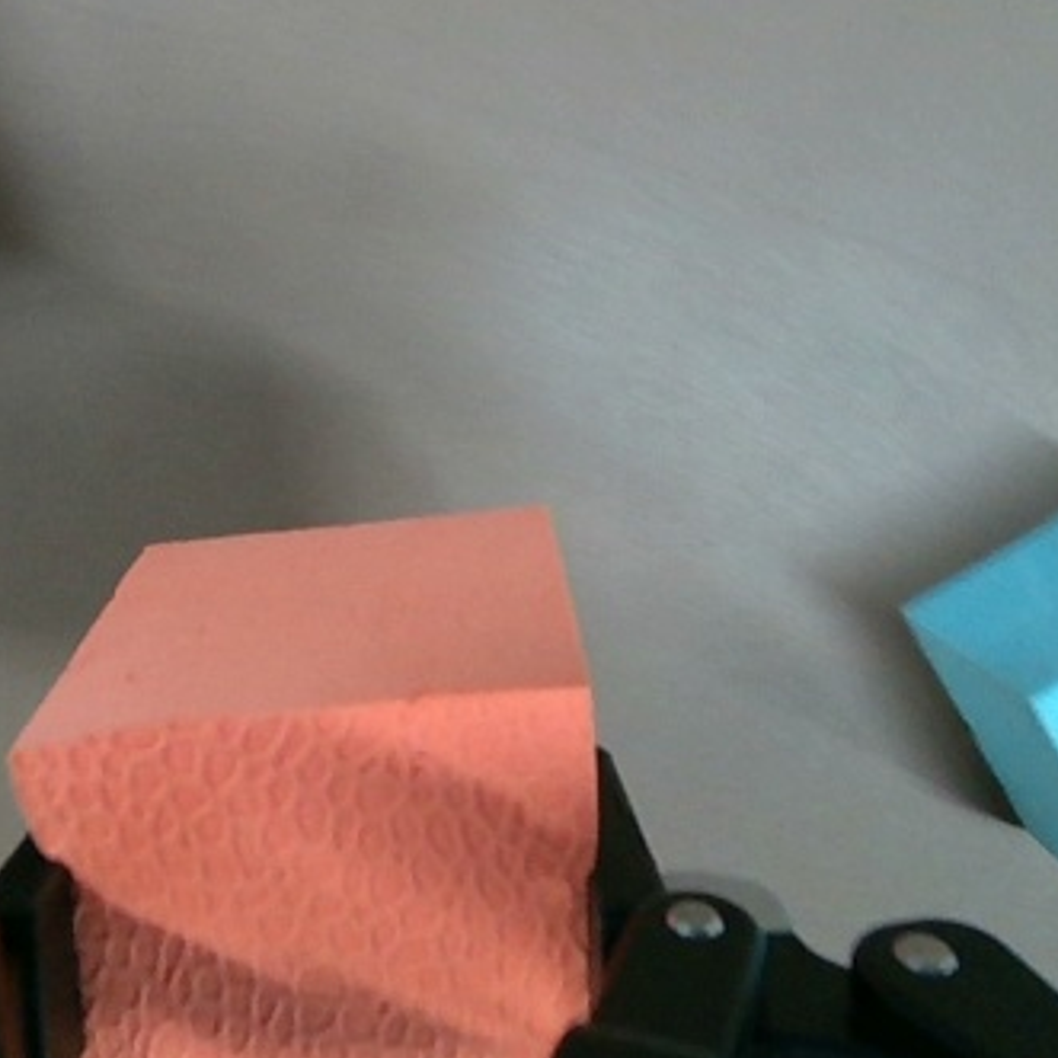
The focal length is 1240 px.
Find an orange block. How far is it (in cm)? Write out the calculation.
Location: (305, 765)
Opposite edges: (49, 855), (596, 800)
Apparent size = √((596 - 49)² + (855 - 800)²) = 550 px
Actual size ≈ 5.7 cm
Depth = focal length · actual size / apparent size = 1240 · 5.7 / 550 = 12.9 cm
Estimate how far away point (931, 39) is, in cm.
26.4
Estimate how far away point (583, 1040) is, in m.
0.089
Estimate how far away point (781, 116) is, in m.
0.264
